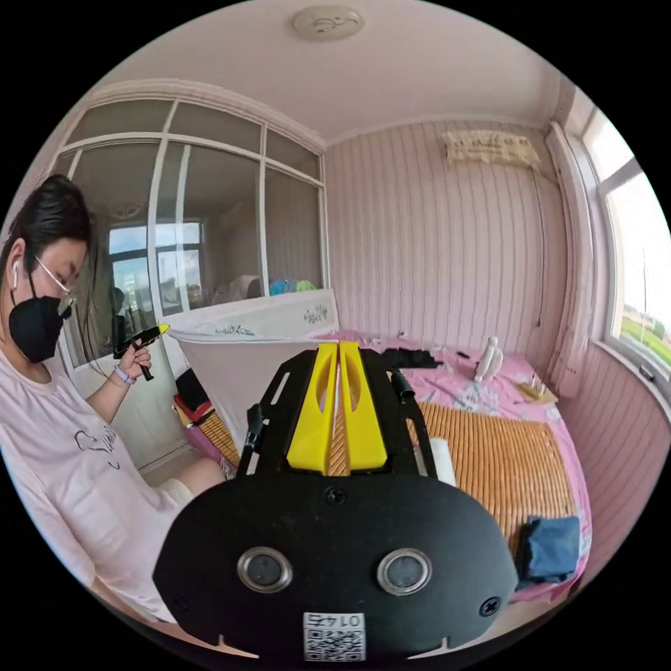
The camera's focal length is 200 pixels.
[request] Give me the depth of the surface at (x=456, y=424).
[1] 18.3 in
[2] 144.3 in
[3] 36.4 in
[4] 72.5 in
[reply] [3]
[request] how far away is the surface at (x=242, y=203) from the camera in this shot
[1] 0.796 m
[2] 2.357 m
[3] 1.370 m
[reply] [3]
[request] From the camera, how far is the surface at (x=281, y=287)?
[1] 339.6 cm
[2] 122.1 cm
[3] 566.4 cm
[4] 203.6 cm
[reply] [4]
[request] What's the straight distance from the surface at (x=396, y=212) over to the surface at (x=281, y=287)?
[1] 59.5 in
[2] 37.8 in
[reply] [1]
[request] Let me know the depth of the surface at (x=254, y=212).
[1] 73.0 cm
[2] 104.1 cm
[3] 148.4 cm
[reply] [3]
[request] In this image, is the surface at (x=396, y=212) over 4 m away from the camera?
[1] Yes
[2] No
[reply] [2]
